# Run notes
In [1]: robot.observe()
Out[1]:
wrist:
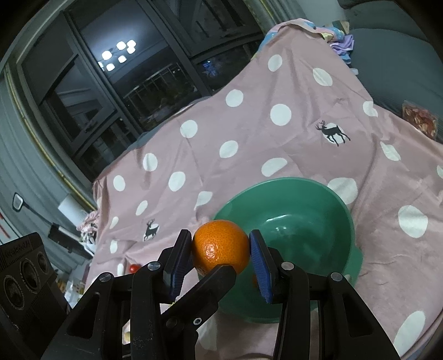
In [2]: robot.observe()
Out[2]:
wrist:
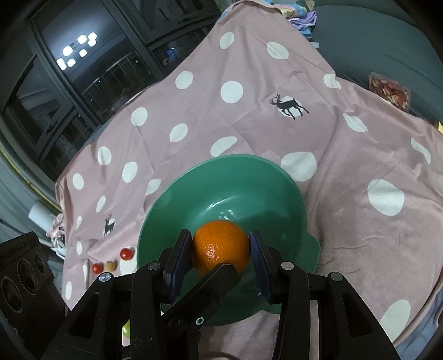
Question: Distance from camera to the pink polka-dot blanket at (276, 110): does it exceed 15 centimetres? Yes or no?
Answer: Yes

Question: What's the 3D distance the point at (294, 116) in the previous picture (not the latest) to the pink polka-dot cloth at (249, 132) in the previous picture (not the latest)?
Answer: 14.9 centimetres

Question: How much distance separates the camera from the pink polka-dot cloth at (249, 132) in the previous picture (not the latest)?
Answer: 50.6 centimetres

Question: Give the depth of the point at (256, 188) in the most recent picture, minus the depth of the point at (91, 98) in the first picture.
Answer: -63.3 centimetres

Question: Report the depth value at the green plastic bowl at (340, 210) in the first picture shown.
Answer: 16.9 centimetres

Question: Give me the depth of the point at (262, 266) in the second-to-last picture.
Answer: 8.0 centimetres

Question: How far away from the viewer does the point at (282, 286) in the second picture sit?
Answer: 6.8 centimetres

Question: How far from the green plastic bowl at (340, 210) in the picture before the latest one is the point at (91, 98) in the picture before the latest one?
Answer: 149.1 centimetres

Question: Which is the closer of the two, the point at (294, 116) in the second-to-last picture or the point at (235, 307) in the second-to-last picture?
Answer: The point at (235, 307) in the second-to-last picture

